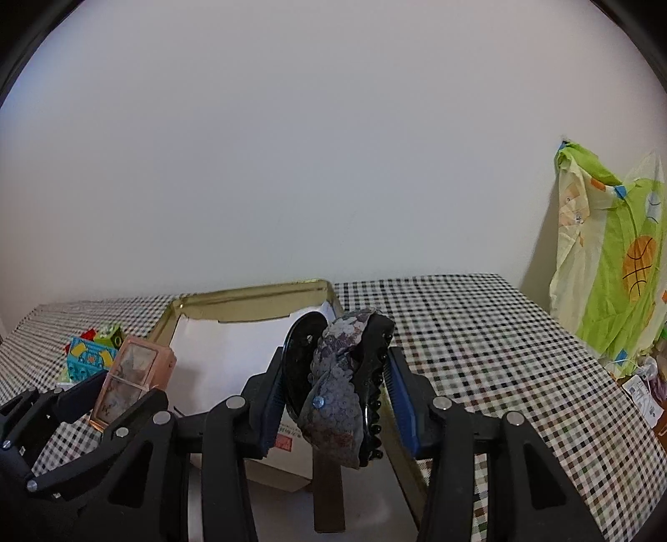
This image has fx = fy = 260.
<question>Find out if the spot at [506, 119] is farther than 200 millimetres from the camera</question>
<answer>Yes.</answer>
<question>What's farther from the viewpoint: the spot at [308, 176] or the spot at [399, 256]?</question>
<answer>The spot at [399, 256].</answer>
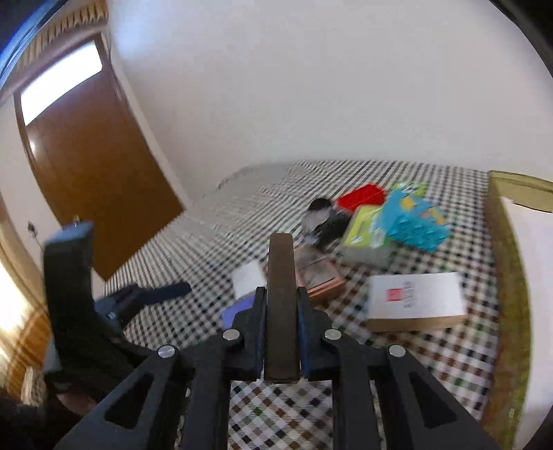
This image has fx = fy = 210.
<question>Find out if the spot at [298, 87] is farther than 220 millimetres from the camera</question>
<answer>Yes.</answer>
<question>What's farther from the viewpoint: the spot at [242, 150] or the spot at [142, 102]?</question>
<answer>The spot at [142, 102].</answer>
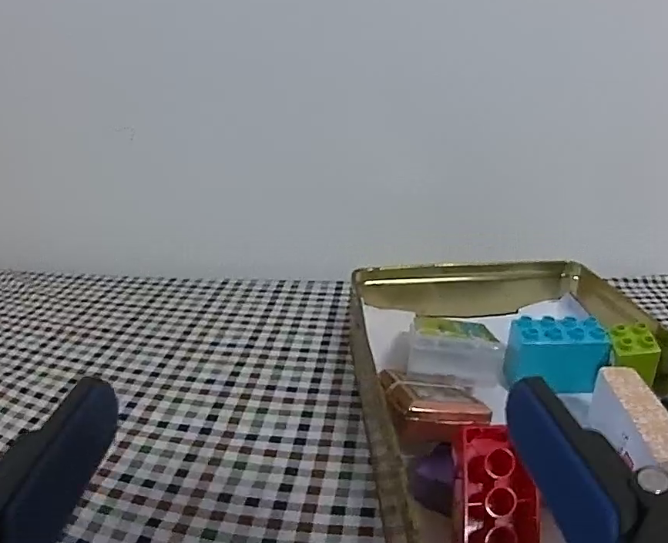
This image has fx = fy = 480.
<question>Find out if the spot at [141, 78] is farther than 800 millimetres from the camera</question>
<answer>No.</answer>
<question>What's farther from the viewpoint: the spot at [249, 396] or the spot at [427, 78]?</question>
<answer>The spot at [427, 78].</answer>
